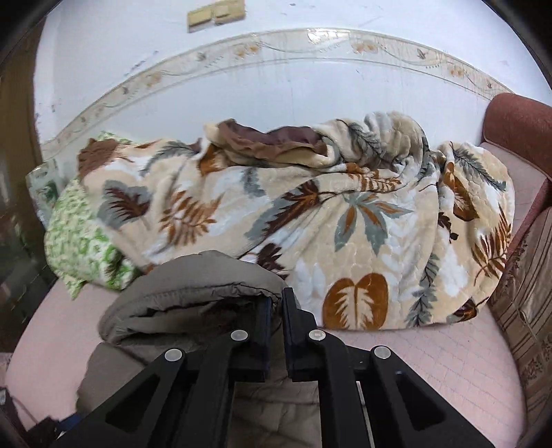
Give the range difference of pixel 308,108 relative to pixel 415,304. [inches] Format: JSON
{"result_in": 7}
Give the range difference of pixel 326,110 relative to pixel 253,217. [inches] Format: JSON
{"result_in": 4}
depth of pixel 171,114
[inches] Format: JSON
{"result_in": 19}
Are the camera and pixel 226,225 separated by more than 20 inches? Format: JSON
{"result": false}
